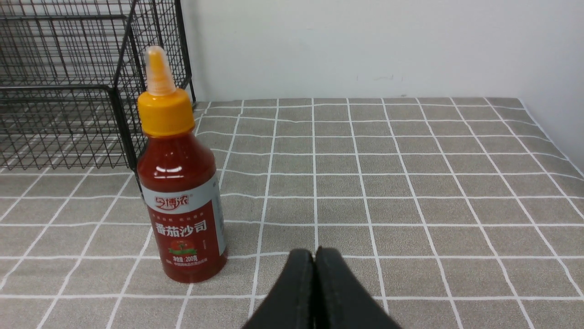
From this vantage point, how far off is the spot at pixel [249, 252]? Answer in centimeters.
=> 35.1 centimetres.
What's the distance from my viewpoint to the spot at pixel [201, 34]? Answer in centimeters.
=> 54.2 centimetres.
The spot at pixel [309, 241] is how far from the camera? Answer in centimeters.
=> 36.3 centimetres.
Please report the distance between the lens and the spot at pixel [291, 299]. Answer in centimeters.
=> 8.6 centimetres.
